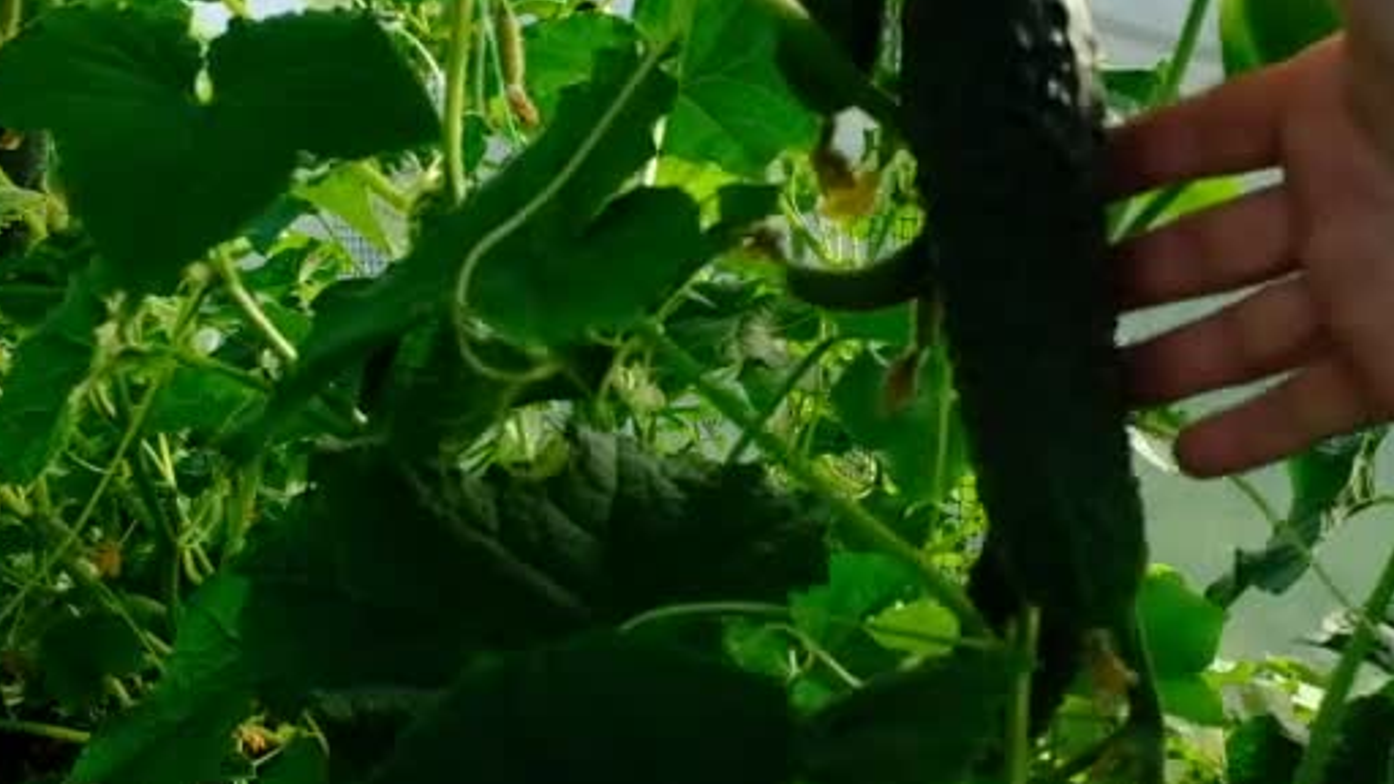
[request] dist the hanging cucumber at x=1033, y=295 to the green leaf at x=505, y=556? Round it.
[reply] About 0.16 m
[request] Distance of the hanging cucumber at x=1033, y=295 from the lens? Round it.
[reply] About 0.69 m
